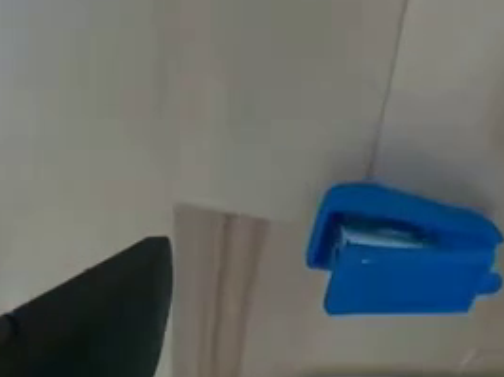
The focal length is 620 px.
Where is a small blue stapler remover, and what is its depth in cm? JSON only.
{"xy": [404, 245], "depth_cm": 11.8}
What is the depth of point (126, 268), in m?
0.09
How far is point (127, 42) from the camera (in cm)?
12.7
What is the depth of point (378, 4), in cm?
11.7
